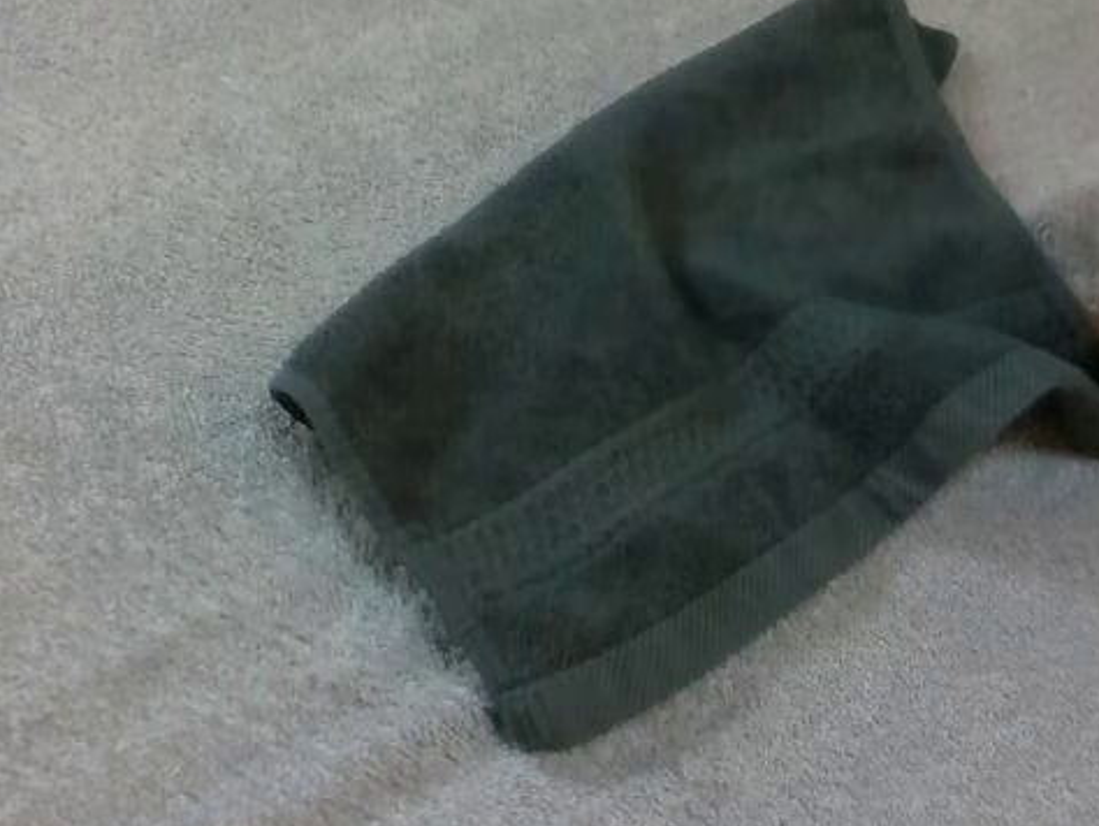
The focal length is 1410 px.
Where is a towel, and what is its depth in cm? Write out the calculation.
Location: (654, 390)
Edges: (568, 134), (818, 587)
Span in the image = sqrt((818 - 568)^2 + (587 - 134)^2) = 517 px
Real span ≈ 16.1 cm
Distance = focal length * real span / span in the image = 1410 * 16.1 / 517 = 43.9 cm
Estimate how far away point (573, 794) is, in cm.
35.1
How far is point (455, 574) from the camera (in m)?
0.371
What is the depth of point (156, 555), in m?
0.358
